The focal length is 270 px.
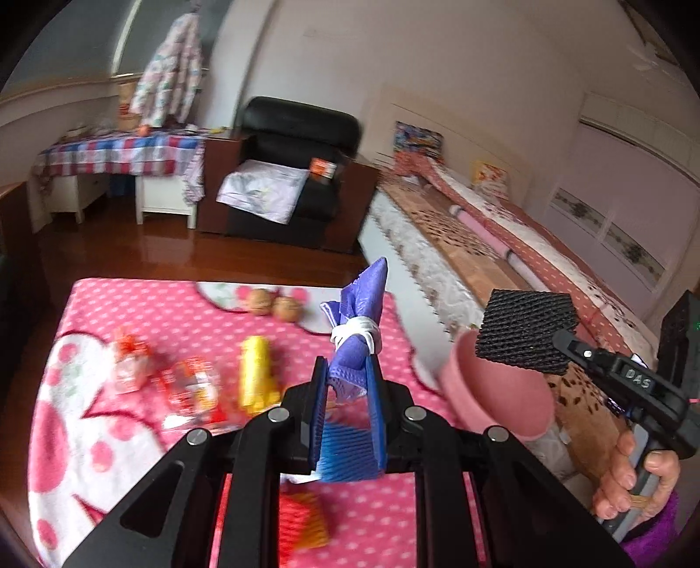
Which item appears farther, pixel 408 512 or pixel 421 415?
pixel 408 512

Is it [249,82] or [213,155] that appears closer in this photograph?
[213,155]

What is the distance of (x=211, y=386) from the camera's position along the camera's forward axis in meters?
0.228

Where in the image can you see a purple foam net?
(361, 310)

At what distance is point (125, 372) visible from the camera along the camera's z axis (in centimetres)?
18.6

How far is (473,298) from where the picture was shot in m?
0.706

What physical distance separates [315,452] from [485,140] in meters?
2.487

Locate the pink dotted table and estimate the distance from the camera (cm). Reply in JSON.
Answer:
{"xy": [184, 315], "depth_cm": 30.2}

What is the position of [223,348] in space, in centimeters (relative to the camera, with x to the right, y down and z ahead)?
(-14.7, 6.2, 29.3)

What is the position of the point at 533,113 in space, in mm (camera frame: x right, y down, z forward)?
(1766, -1750, 1651)

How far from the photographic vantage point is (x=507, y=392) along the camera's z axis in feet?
1.438

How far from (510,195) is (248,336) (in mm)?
2700

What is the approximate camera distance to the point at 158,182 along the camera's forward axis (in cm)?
109.4

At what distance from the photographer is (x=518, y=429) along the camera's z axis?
36.8 cm

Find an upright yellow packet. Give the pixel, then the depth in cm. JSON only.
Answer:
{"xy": [256, 376], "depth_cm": 25.9}

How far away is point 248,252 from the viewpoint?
4.330 ft

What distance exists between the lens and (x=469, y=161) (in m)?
1.868

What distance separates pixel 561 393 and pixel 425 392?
0.368 meters

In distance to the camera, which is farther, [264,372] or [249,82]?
[249,82]

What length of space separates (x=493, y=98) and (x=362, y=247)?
1.797 m
